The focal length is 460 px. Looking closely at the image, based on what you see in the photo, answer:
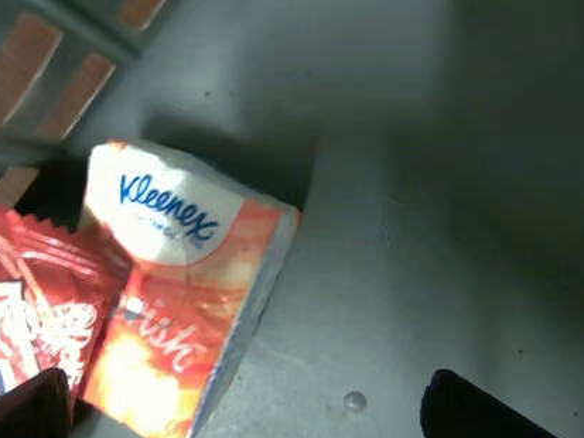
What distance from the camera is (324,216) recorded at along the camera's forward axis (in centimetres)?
13.7

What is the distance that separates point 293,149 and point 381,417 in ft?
0.281

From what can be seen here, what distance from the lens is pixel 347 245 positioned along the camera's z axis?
13.8 cm

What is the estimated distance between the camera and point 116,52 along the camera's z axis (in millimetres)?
116

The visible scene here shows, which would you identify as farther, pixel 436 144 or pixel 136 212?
pixel 436 144

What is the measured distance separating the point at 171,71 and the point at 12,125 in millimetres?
48

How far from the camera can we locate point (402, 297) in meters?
0.138

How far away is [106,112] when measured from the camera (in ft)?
0.423

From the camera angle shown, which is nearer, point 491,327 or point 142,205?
point 142,205

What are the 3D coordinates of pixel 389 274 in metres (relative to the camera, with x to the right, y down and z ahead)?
(0.028, 0.016, 0.138)

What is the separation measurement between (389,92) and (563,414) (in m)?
0.104

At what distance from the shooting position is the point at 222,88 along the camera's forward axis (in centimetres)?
13.5

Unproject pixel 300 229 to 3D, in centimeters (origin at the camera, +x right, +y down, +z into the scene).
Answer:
(0.2, 0.3, 13.8)

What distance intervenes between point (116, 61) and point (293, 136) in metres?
0.053

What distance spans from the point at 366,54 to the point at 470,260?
6.5 cm

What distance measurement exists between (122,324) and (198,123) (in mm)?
62

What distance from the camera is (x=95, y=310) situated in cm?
10.8

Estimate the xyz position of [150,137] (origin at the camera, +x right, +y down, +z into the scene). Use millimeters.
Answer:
(-43, -25, 137)

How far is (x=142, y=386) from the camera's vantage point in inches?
4.65

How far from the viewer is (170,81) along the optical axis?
0.437 feet

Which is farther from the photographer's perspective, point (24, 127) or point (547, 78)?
point (547, 78)
